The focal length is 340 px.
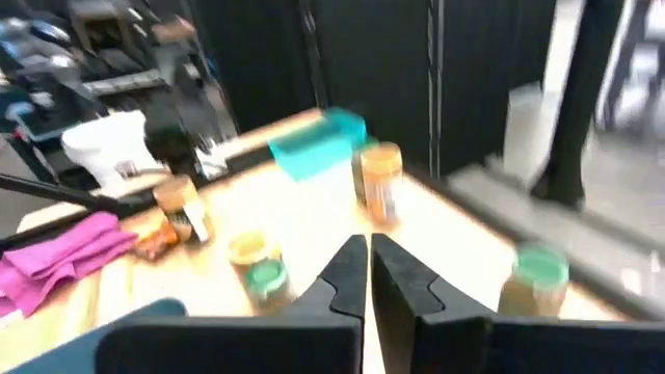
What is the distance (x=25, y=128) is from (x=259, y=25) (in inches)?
79.73

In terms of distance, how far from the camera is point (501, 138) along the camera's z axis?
2.006m

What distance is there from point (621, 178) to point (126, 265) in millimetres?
2231

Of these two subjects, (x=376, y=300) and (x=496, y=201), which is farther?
(x=496, y=201)

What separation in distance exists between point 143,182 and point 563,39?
4.022 m

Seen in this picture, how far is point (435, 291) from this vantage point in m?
0.068

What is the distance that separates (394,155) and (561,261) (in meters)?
0.246

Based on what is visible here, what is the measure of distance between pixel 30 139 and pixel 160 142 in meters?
2.471

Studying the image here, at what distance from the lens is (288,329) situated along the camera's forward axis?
3.5 centimetres

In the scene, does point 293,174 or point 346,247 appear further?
point 293,174

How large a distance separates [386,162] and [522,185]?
1674 millimetres

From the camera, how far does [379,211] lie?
1.679 ft

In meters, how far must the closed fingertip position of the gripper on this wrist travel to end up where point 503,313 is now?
0.296

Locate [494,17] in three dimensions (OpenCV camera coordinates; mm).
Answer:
(751, -808, 1571)

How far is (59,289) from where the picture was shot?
533 mm

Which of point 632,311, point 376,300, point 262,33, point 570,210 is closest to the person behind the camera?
point 376,300

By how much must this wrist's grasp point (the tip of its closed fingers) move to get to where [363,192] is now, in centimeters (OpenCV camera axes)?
(3.7, -1.2, 44.9)

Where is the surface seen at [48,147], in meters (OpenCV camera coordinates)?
(-2.018, -0.295, 2.350)

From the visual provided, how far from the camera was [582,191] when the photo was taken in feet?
5.424

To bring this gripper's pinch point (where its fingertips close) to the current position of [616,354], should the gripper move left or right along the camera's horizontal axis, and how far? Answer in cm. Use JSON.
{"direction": "right", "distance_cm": 2.0}

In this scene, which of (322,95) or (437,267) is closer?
(437,267)

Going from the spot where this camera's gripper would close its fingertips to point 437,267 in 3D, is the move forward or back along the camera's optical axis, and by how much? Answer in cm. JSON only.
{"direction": "forward", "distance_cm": 33.4}

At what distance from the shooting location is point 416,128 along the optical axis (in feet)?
5.561

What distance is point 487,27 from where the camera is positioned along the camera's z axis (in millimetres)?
1582

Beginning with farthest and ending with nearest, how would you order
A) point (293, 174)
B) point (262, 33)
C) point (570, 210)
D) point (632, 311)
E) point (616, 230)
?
point (570, 210) > point (616, 230) > point (262, 33) > point (293, 174) > point (632, 311)

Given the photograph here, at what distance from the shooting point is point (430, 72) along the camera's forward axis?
1.566m

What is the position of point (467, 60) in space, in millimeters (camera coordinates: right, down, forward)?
(641, -619, 1621)
